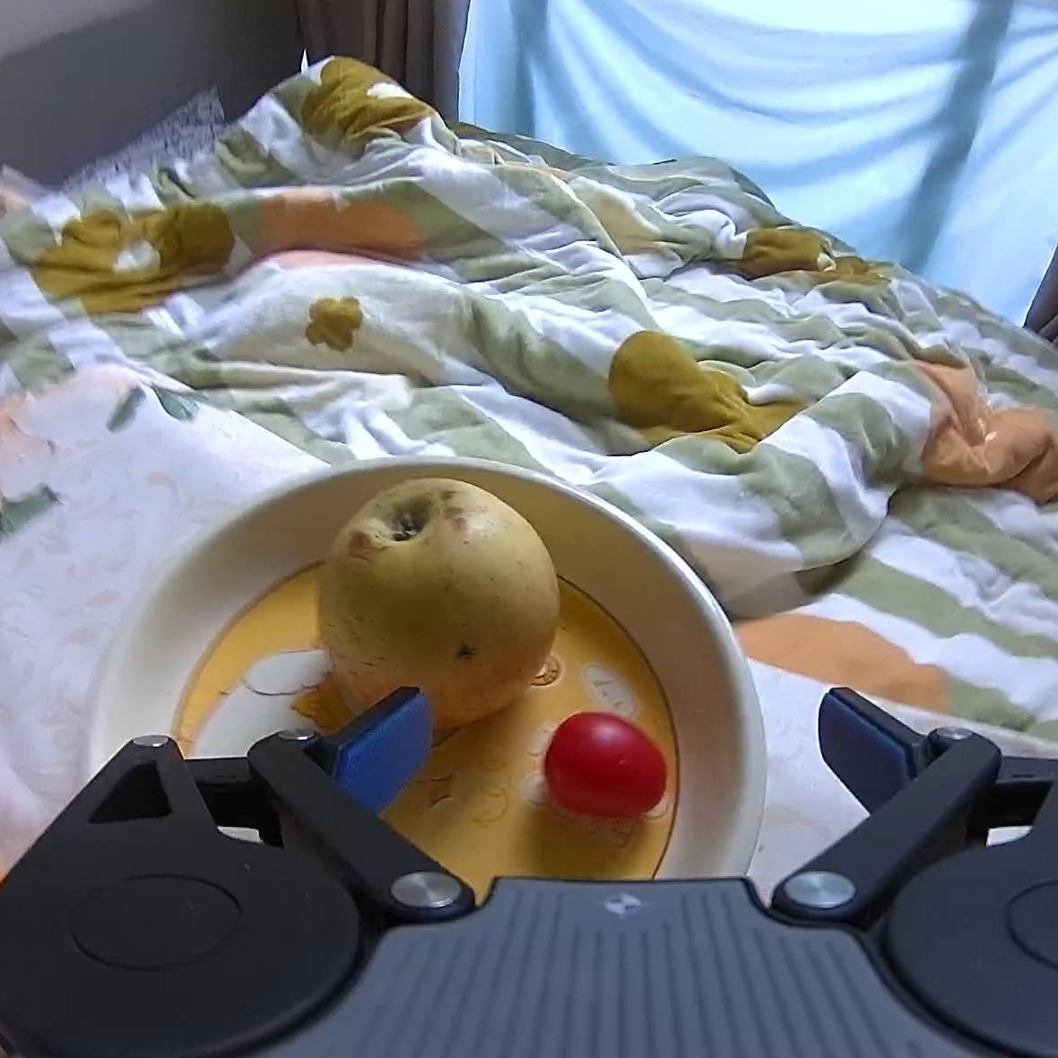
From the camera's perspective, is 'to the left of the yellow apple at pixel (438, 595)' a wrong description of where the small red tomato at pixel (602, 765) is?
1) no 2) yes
2
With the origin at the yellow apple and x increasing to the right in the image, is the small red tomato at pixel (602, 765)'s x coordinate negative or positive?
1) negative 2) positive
2
